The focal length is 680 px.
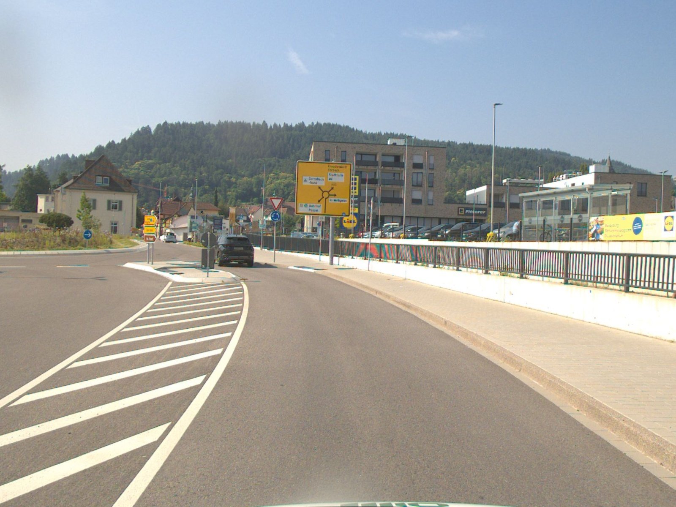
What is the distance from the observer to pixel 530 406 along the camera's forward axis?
6.64 metres

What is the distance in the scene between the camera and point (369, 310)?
54.2ft

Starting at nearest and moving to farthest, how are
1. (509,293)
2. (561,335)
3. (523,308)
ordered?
1. (561,335)
2. (523,308)
3. (509,293)

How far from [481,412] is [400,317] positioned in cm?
837

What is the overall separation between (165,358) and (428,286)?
14.9 m

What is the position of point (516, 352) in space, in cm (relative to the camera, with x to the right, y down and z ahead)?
(246, 131, 936)

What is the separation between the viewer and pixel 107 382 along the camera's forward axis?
758cm

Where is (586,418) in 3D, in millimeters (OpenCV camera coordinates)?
(2272, 1438, 6180)

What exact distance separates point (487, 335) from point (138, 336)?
226 inches

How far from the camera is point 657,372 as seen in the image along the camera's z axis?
787 centimetres

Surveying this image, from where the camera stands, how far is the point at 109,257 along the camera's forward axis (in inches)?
1627

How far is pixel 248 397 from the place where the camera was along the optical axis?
22.8ft

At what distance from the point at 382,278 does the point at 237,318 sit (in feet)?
42.5

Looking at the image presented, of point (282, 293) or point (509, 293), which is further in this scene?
point (282, 293)

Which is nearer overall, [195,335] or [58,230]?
[195,335]

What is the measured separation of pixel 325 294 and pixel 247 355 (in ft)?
37.4

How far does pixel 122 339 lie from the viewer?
11.0 metres

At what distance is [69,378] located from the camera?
7862mm

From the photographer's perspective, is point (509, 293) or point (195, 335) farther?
point (509, 293)

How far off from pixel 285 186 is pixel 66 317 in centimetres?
2644

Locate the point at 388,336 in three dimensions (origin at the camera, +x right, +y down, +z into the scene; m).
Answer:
(0.89, 1.38, 11.83)

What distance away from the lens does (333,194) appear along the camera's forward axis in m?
38.4

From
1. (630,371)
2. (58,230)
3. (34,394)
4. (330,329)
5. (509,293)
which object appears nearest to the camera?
(34,394)
